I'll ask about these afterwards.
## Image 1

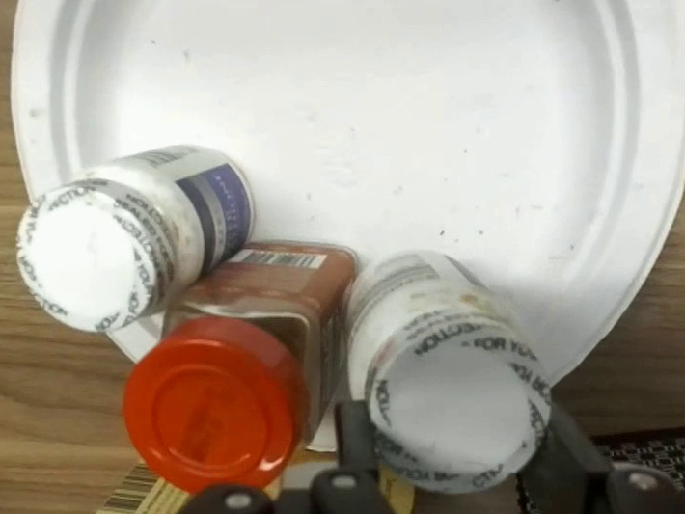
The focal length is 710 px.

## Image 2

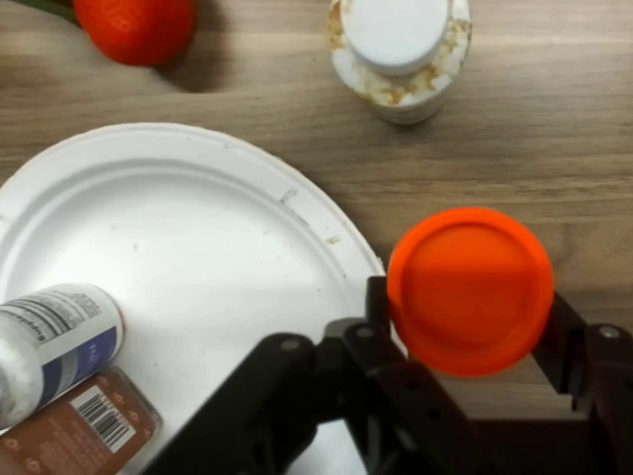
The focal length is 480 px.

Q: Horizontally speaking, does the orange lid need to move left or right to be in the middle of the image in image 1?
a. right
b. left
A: a
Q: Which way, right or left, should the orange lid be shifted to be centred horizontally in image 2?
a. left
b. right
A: a
